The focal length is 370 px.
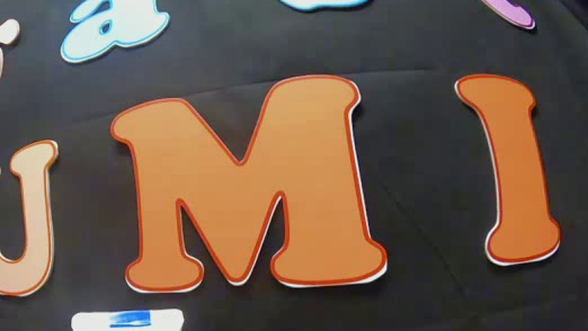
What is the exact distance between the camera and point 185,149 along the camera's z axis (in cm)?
47.1

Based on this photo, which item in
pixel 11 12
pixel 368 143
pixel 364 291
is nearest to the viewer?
pixel 364 291

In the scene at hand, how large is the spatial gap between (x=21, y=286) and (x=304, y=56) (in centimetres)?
62.0

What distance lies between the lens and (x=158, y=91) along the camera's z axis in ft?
1.67

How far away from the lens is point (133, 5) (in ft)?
1.93

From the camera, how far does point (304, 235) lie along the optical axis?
0.43m

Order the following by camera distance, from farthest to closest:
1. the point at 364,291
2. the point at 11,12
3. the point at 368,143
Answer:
the point at 11,12
the point at 368,143
the point at 364,291

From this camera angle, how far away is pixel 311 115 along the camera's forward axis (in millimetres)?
475

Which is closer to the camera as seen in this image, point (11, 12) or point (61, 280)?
point (61, 280)

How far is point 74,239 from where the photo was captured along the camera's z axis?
45.4 centimetres

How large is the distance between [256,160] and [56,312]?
41.0 cm

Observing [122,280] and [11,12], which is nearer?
[122,280]

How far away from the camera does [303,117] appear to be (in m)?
0.47

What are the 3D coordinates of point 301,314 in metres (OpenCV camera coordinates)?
(0.020, 0.201, 0.415)

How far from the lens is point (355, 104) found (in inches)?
18.77

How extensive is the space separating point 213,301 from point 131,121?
314 mm

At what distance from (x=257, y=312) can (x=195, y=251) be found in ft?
0.39

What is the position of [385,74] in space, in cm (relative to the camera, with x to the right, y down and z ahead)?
(14.1, -14.6, 49.2)

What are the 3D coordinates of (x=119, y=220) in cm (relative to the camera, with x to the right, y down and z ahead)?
(-24.1, 8.4, 45.5)

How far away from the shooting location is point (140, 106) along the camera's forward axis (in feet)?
1.63

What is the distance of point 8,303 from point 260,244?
47.0 centimetres

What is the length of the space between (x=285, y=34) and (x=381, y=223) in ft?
1.07
